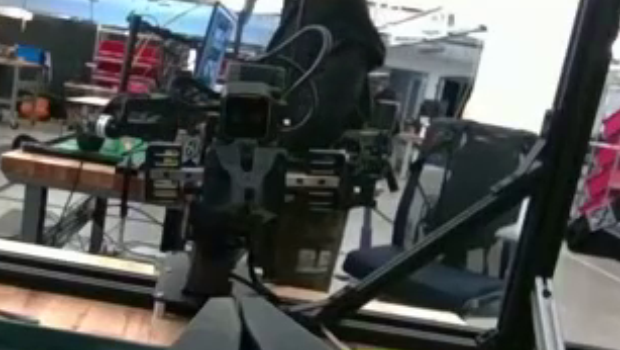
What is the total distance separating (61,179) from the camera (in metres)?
1.725

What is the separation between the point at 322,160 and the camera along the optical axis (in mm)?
618

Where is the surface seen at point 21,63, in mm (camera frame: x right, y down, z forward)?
(-2391, -934, 5157)

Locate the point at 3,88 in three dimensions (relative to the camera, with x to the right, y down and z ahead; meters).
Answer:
(-2.623, -0.757, 5.284)

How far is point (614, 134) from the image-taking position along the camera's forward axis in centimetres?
558.0

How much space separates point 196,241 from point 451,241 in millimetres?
298

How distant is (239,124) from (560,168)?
0.396 metres

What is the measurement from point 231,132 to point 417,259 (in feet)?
1.029

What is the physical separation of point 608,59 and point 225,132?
0.443m

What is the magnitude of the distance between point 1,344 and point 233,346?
0.571 metres

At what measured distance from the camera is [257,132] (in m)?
0.600

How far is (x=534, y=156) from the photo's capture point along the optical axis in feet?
2.651

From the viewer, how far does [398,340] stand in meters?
0.799

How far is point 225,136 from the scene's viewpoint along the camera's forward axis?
591 mm

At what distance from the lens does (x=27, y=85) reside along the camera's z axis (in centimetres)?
524.0

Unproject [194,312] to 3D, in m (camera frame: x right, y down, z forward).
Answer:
(-0.135, 0.160, 0.747)

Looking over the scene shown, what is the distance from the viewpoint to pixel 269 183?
22.43 inches
